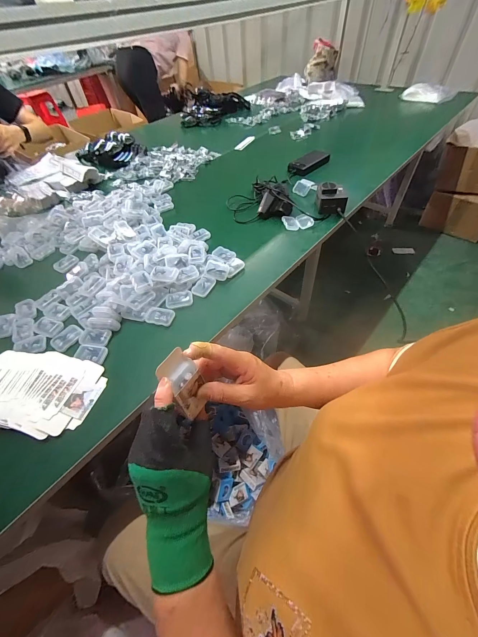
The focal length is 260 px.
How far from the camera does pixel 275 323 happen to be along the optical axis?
133.0cm

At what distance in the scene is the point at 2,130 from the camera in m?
0.901

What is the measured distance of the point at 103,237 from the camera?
0.658 meters

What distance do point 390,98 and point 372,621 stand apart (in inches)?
71.73

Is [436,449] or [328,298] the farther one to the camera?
[328,298]

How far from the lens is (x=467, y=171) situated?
1454mm

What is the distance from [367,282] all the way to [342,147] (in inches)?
27.71

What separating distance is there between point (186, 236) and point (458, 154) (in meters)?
1.660

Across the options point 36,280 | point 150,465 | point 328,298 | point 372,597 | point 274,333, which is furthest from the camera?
point 328,298

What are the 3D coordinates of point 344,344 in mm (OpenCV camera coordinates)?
(504, 126, 1259)

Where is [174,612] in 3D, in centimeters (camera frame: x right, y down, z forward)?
(-5.9, 26.9, 24.0)

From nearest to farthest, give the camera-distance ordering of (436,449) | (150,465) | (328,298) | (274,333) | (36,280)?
1. (436,449)
2. (150,465)
3. (36,280)
4. (274,333)
5. (328,298)

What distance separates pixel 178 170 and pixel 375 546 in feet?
3.434

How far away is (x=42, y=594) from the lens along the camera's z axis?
52.8 cm

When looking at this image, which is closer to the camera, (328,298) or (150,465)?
(150,465)

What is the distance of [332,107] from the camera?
1188 mm

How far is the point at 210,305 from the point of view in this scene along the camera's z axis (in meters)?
0.608

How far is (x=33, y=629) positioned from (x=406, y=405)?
0.835 metres

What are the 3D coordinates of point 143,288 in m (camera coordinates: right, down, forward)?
(-0.194, -0.060, 0.534)

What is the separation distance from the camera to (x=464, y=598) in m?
0.121

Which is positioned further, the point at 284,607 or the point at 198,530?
the point at 198,530

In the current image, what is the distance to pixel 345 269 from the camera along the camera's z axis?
154.9 centimetres

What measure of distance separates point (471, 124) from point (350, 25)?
863 mm
